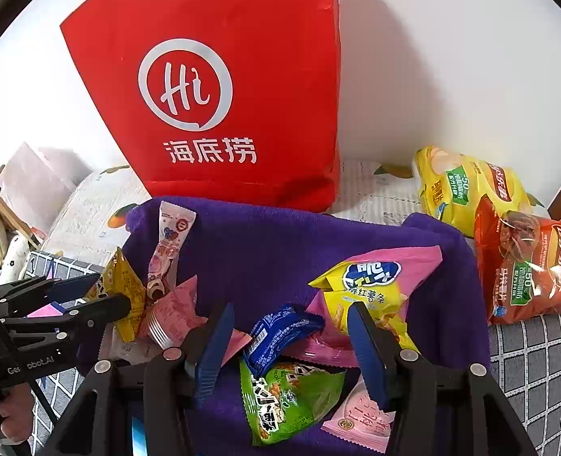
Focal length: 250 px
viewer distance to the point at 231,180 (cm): 23
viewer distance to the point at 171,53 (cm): 13
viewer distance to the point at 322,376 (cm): 14
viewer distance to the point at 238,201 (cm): 25
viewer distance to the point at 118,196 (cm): 34
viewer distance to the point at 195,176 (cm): 24
